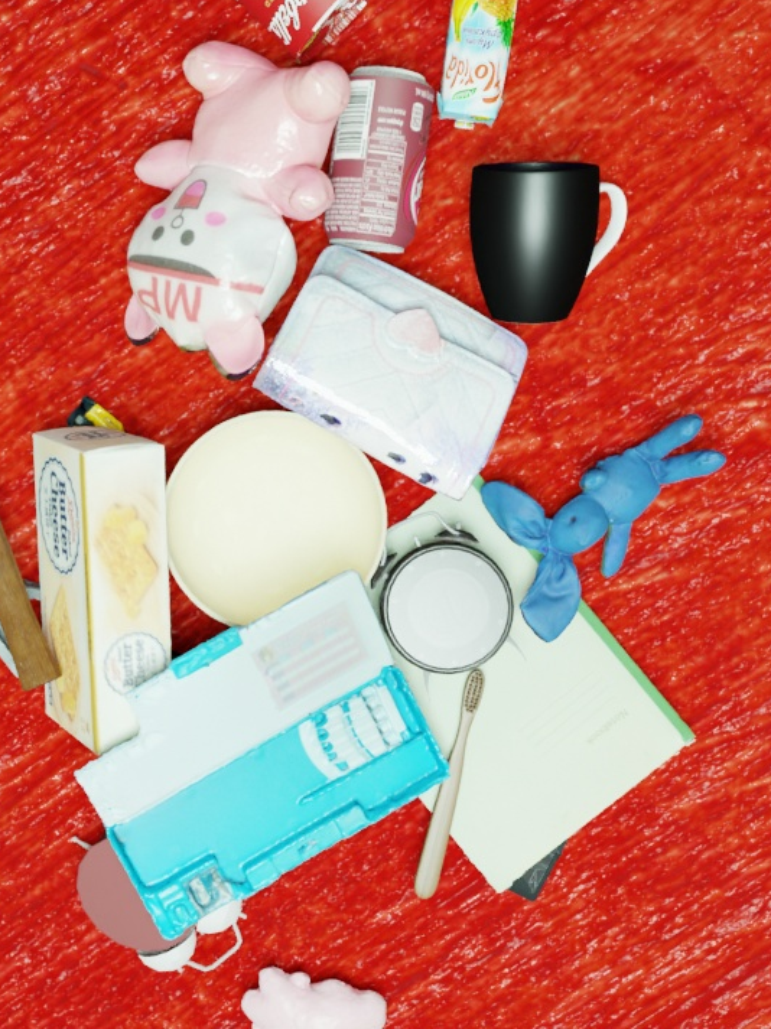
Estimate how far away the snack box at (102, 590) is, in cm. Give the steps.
Edge pixels: (94, 427), (106, 752)
Real size ≈ 22.1 cm
Size in pixels = √((106 − 94)² + (752 − 427)²) = 325 px
Focal length ≈ 1320 px
Distance = focal length × real size / size in pixels = 1320 × 22.1 / 325 = 89.8 cm
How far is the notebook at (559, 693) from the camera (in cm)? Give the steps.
Edge pixels: (391, 528), (620, 796)
Real size ≈ 25.3 cm
Size in pixels = √((620 − 391)² + (796 − 528)²) = 353 px
Distance = focal length × real size / size in pixels = 1320 × 25.3 / 353 = 94.6 cm
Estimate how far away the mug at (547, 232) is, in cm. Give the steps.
Edge pixels: (547, 162), (547, 323)
Real size ≈ 10.9 cm
Size in pixels = 323 − 162 = 161 px
Distance = focal length × real size / size in pixels = 1320 × 10.9 / 161 = 89.4 cm
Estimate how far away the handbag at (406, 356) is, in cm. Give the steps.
Edge pixels: (290, 307), (502, 425)
Real size ≈ 16.0 cm
Size in pixels = √((502 − 290)² + (425 − 307)²) = 243 px
Distance = focal length × real size / size in pixels = 1320 × 16.0 / 243 = 86.9 cm
